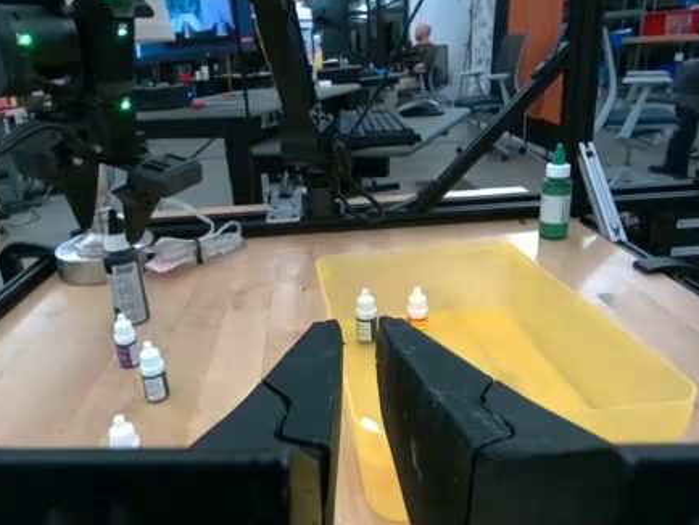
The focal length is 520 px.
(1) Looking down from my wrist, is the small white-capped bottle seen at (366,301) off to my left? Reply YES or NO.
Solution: NO
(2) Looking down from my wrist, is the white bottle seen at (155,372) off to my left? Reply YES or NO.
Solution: YES
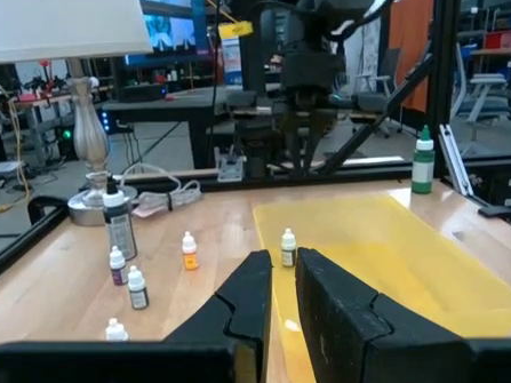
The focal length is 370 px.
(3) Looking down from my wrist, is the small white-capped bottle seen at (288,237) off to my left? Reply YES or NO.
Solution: NO
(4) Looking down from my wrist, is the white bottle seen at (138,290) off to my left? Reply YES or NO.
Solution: YES
